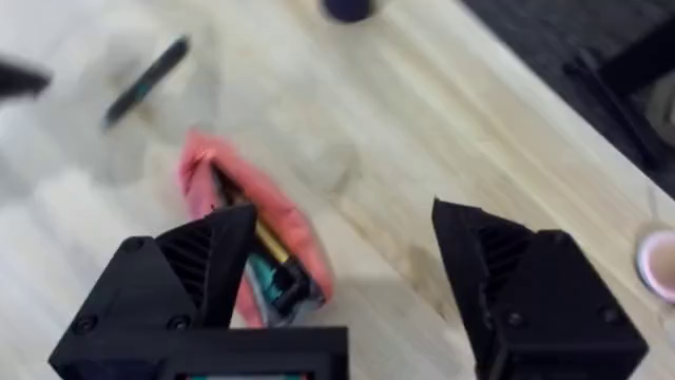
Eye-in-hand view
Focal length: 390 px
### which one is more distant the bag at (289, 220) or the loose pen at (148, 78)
loose pen

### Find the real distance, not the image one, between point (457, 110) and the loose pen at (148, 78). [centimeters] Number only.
38.6

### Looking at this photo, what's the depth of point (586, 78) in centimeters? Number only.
144.1

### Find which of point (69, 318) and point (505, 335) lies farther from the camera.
point (69, 318)

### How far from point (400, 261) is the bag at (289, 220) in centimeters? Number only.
14.9

